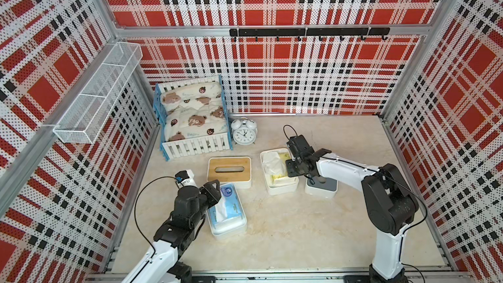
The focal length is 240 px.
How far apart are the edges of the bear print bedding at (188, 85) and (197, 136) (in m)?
0.24
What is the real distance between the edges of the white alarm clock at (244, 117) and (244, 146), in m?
0.14
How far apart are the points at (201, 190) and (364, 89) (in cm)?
89.7
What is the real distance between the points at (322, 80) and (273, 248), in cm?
76.5
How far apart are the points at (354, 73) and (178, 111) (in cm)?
83.2
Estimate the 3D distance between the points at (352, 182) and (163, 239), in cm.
48.0
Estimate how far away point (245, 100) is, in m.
1.25
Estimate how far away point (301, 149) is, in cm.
77.8
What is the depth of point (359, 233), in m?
0.87
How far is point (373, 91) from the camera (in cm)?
116.6
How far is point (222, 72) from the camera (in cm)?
110.6
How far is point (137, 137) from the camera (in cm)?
110.2
